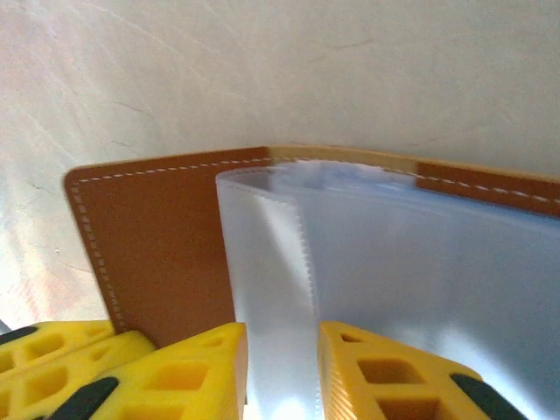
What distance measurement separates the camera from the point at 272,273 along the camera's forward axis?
0.122 meters

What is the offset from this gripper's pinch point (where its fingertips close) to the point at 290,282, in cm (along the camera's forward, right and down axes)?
(2.6, 0.4, -1.1)

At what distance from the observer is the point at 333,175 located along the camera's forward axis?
106mm

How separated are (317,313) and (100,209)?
0.252ft

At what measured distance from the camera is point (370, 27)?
7.6 centimetres

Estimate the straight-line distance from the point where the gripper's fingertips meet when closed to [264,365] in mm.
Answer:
48

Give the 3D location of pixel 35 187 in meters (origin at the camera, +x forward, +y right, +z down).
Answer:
(0.207, -0.146, -0.014)

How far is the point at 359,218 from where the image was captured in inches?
4.08

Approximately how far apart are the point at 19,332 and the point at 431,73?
0.149m

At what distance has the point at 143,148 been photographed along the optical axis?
0.136m

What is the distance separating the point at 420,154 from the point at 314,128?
0.092 ft

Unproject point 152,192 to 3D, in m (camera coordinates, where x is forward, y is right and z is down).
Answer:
(0.101, -0.036, -0.006)

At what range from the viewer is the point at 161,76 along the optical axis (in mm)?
117

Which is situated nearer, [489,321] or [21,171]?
[489,321]

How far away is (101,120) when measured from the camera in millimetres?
145

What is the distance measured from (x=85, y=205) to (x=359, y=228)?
80mm

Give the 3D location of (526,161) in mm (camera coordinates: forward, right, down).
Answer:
(69, 51, -10)

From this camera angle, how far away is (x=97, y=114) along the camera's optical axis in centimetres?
14.5

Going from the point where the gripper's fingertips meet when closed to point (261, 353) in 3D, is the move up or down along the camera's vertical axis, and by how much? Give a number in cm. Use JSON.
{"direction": "down", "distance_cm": 2.1}

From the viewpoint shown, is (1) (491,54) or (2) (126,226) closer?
(1) (491,54)

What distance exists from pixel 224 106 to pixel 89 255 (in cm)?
6.1

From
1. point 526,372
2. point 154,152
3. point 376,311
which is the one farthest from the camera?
point 154,152

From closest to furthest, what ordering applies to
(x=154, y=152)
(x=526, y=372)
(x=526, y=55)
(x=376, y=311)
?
(x=526, y=55)
(x=526, y=372)
(x=376, y=311)
(x=154, y=152)

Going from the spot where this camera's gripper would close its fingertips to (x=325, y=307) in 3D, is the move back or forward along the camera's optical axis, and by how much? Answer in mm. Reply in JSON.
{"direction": "forward", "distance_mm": 24}

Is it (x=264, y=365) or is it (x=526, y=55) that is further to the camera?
(x=264, y=365)

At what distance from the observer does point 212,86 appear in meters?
0.106

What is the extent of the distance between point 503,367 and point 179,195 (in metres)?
0.102
